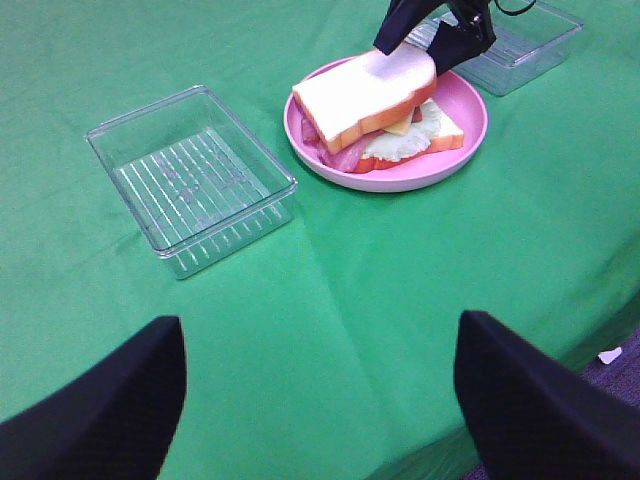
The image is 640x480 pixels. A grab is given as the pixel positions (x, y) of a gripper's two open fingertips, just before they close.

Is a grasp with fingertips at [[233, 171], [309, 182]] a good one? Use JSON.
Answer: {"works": true}

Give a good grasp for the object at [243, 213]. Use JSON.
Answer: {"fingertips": [[227, 164], [272, 143]]}

